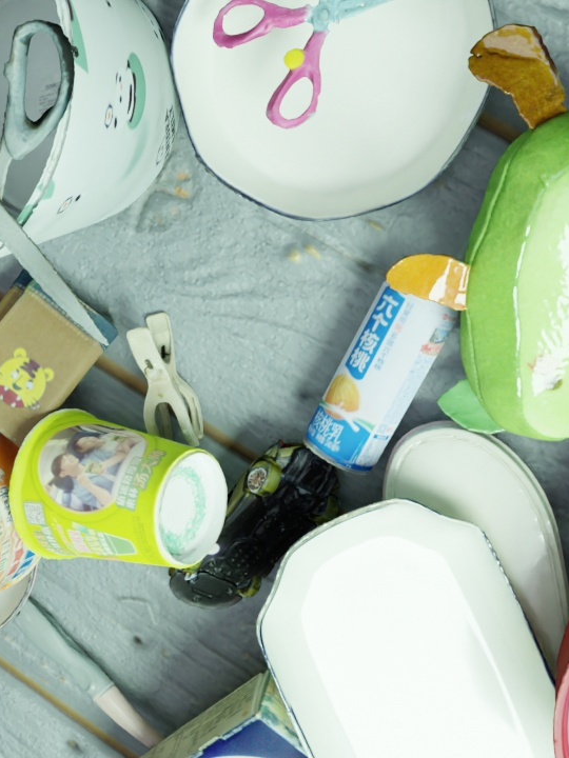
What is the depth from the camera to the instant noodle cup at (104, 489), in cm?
67.6
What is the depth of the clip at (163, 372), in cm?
70.9
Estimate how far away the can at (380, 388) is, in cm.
64.9
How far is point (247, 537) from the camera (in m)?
0.681
